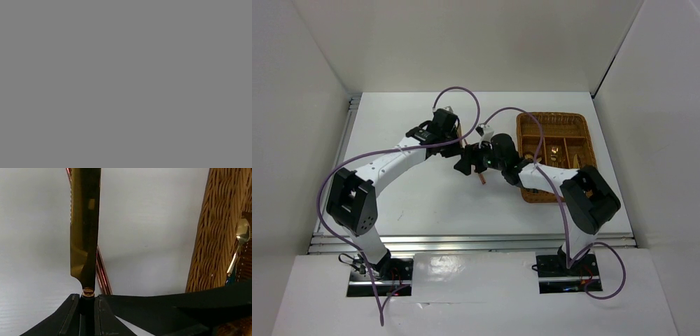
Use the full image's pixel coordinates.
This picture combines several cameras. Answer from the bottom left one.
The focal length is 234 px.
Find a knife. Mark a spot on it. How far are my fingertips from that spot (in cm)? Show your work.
Where the fingertips would meet: pixel (85, 300), depth ≈ 14.9 cm
Knife: pixel (86, 207), depth ≈ 12.3 cm
Forward = object depth − fingertip depth = 12.3 − 14.9 = -2.6 cm
Right of the fingertips ≈ 0.2 cm
Down from the fingertips ≈ -5.2 cm
Total distance = √(forward² + right² + down²) = √((-2.6)² + 0.2² + (-5.2)²) = 5.8 cm
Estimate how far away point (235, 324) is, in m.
0.393
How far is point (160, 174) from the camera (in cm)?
29.7
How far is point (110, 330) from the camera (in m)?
0.088
